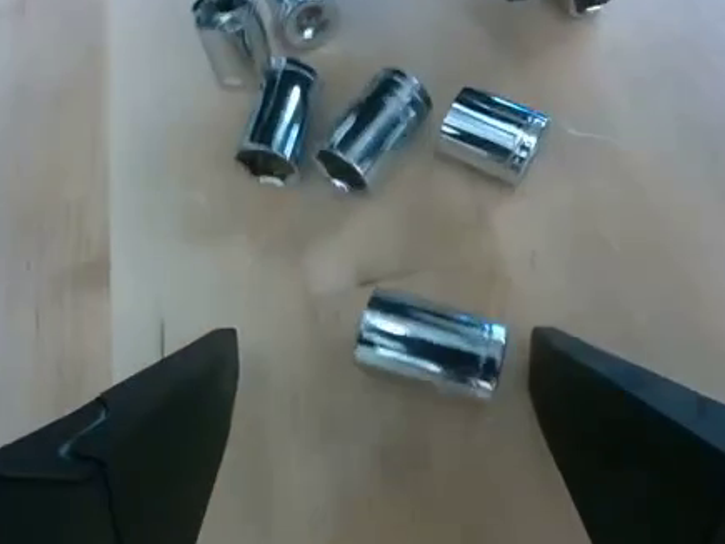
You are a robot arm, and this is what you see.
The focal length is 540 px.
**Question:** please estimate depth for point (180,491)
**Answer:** The depth is 78 millimetres.

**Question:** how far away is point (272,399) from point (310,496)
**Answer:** Around 20 millimetres.

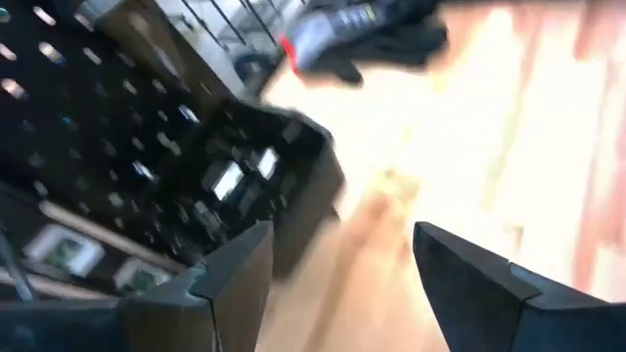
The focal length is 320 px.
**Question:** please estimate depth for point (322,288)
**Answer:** The depth is 295 millimetres.

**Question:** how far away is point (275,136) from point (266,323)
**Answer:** Around 186 millimetres.

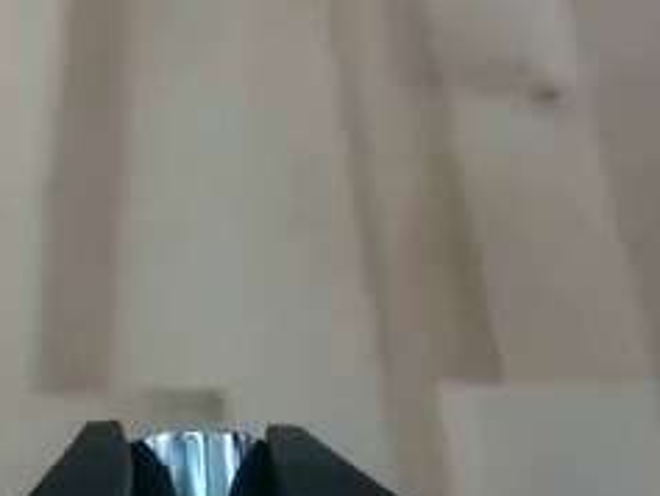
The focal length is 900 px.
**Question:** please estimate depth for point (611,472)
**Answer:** The depth is 187 millimetres.

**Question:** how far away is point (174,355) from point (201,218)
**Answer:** Around 35 millimetres.

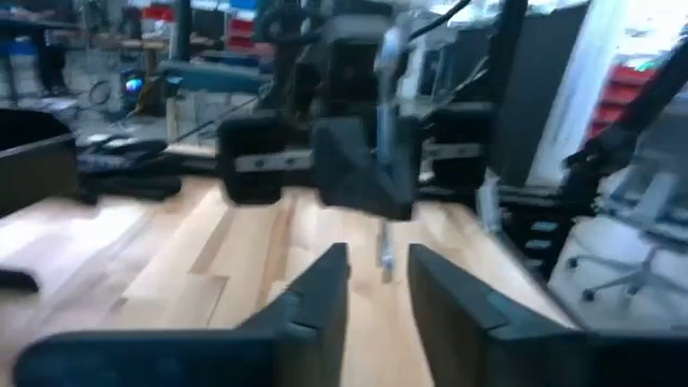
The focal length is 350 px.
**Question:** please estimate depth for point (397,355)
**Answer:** The depth is 298 millimetres.

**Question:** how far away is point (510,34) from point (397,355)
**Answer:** Around 518 millimetres.

